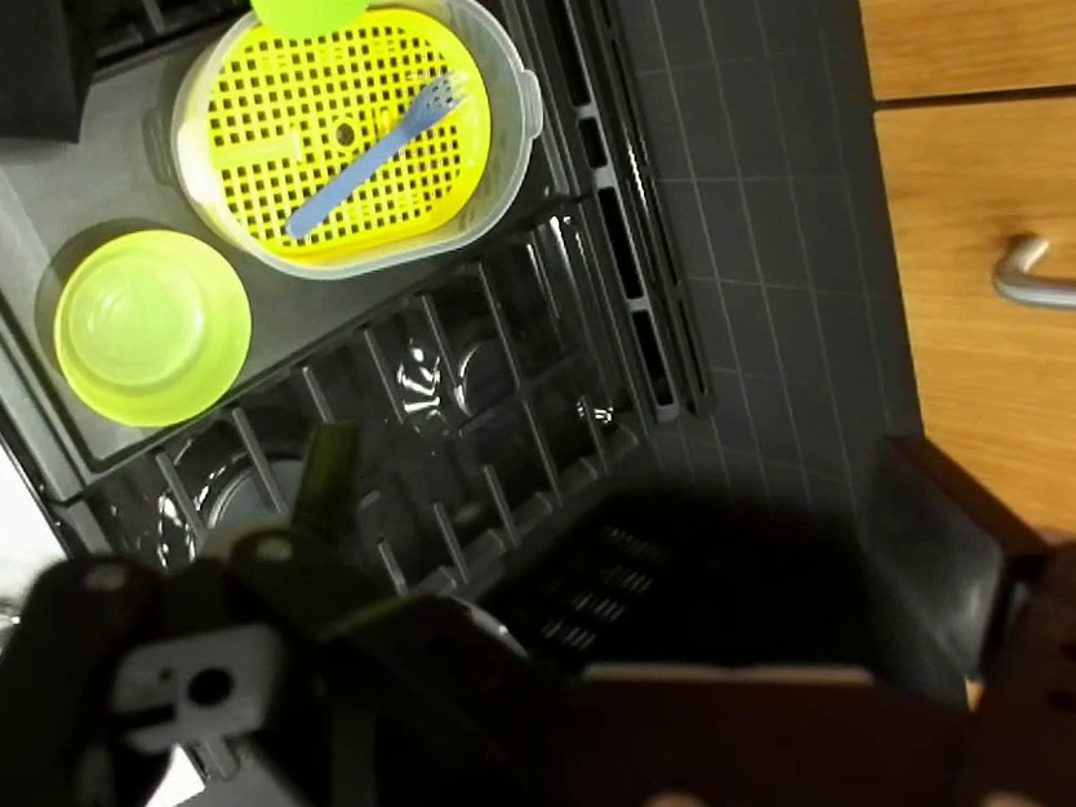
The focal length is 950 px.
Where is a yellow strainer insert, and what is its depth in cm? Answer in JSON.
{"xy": [254, 179], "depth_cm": 61.2}
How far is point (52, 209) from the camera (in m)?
0.573
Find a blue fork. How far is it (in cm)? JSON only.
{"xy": [369, 168], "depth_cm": 65.7}
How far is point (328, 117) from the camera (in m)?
0.634
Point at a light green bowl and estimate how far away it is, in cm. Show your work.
Position in the image: (151, 328)
Edges: (52, 328), (252, 328)
Apparent size = 252 - 52 = 200 px
Real size ≈ 12.1 cm
Depth = focal length * real size / apparent size = 950 * 12.1 / 200 = 57.5 cm
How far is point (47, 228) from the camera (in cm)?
57.4
